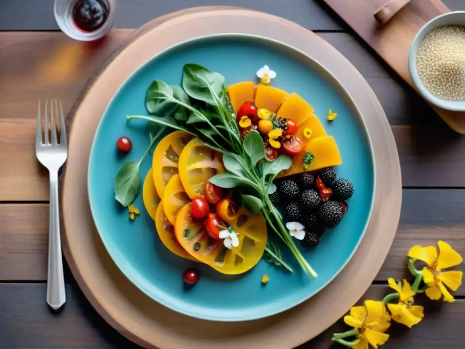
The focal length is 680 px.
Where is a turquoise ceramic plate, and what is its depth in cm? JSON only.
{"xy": [141, 230], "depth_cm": 64.3}
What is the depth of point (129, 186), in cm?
63.2
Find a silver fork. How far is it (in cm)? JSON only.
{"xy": [54, 165], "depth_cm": 65.0}
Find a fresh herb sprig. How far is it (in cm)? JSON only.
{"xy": [223, 138], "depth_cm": 62.5}
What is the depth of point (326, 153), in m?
0.629
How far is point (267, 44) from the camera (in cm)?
65.0
